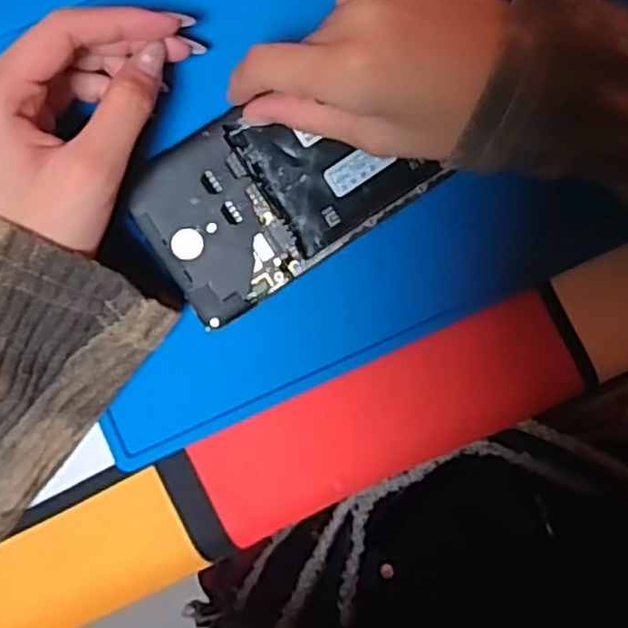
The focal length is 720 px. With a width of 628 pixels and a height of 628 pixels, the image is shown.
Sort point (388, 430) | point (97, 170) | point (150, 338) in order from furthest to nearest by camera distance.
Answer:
1. point (388, 430)
2. point (150, 338)
3. point (97, 170)

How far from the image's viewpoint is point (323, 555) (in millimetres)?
484

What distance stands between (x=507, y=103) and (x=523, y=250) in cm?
9.1

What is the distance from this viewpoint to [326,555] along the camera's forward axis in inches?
18.99

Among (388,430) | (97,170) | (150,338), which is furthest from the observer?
(388,430)

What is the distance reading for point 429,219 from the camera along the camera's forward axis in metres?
0.302

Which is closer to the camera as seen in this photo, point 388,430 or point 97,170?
point 97,170

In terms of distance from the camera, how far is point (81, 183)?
245 mm

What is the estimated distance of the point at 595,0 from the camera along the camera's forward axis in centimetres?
26.3

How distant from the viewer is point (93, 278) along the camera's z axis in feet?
0.861

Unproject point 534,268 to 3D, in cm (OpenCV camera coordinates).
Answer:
(9.6, -2.2, 31.0)

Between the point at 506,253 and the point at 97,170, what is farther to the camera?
the point at 506,253

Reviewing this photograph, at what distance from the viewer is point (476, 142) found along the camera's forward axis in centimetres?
24.2

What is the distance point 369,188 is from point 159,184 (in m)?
0.087

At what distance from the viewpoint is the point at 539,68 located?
22.9 centimetres

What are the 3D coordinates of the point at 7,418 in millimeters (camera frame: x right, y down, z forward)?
(-113, 34, 285)

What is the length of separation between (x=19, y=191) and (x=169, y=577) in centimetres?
17.9

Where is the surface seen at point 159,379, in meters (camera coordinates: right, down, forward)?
(-0.064, 0.023, 0.316)

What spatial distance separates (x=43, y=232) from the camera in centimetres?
24.7

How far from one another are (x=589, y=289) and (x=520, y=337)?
3.7cm

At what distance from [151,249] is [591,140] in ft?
0.575

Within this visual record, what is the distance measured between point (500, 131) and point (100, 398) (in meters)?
0.186

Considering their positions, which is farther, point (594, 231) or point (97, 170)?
point (594, 231)
